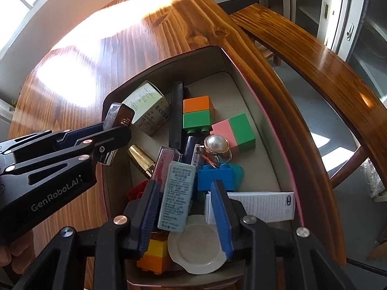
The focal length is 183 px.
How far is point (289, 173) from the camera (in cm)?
12.5
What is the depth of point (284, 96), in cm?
20.4
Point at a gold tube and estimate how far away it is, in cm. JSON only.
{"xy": [141, 160], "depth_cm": 21.6}
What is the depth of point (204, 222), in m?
0.165
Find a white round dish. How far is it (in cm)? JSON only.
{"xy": [196, 248], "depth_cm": 15.9}
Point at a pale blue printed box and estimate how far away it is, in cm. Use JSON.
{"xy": [177, 197], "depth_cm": 15.2}
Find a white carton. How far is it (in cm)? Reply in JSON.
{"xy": [259, 204], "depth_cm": 12.6}
